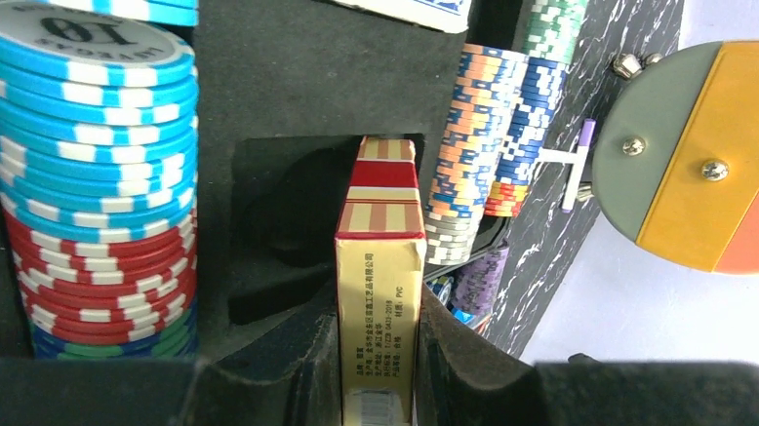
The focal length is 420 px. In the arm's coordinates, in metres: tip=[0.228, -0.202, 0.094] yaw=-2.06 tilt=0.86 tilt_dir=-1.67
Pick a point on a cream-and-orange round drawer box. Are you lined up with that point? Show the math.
Cream-and-orange round drawer box: at (700, 153)
Going straight down, the gripper lands at: (293, 236)
Gap right in the image ≈ 0.428 m
Gap up in the image ≈ -0.061 m, after correcting for the viewing angle (in raw pixels, the point is above the landing spot)
Image right, in the arm's axes = (cos(yaw), sin(yaw)) = (cos(-2.06), sin(-2.06)) = (-0.470, -0.883)
Image up, in the arm's axes = (-sin(yaw), cos(yaw)) = (0.883, -0.470)
Move = gap right × image right + gap up × image up = 0.428 × (-0.470, -0.883) + (-0.061) × (0.883, -0.470) = (-0.255, -0.349) m
Target = tip + move = (0.228, -0.202) + (-0.255, -0.349) = (-0.027, -0.551) m
Length of the move = √((-0.255)² + (-0.349)²) = 0.432 m
Lined up (within 0.02 m)? 0.432 ≥ 0.02, so no
